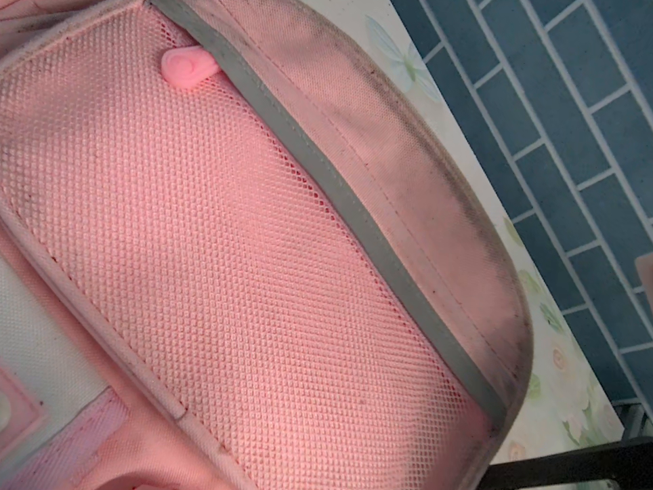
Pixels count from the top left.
Prompt: How far does the spot at pixel [259, 406] lie from the point of view of this shot?
a) 14.8 centimeters b) 29.7 centimeters
Response: a) 14.8 centimeters

Prompt: the depth at the spot at pixel [55, 466]?
a) 11.7 centimeters b) 43.9 centimeters c) 22.7 centimeters
Response: a) 11.7 centimeters

Prompt: Verify: the spot at pixel [349, 49] has smaller depth from the camera than the spot at pixel [253, 270].
a) No b) Yes
Response: a) No

Prompt: How far off is the spot at pixel [331, 459] from whoever took this picture?
a) 5.8 centimeters b) 15.5 centimeters c) 9.5 centimeters
Response: b) 15.5 centimeters

Prompt: Estimate the distance from the camera to the spot at pixel [208, 18].
a) 20.4 centimeters b) 32.7 centimeters c) 83.8 centimeters d) 52.3 centimeters
Response: a) 20.4 centimeters

Prompt: Please report the distance between the lens and the spot at pixel [278, 441].
a) 8.6 centimeters b) 42.5 centimeters c) 24.9 centimeters d) 14.6 centimeters
Response: d) 14.6 centimeters

